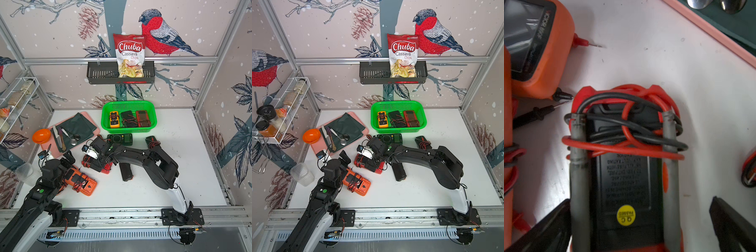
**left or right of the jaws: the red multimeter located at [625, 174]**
In the photo, the red multimeter located at [625, 174] is found to the left of the gripper.

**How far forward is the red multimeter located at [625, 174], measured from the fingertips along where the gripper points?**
The remaining forward travel before the fingers are even with the red multimeter located at [625, 174] is 0.7 centimetres.

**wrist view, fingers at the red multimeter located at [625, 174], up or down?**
In the camera picture, the vertical way to aim at the red multimeter located at [625, 174] is up.

